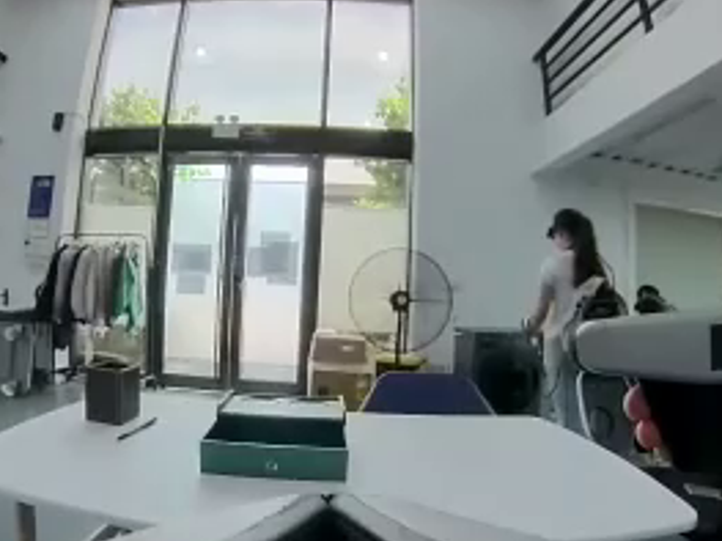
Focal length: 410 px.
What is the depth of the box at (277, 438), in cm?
78.7
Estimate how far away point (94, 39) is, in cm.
392.4
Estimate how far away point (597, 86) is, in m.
2.76
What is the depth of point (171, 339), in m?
4.16
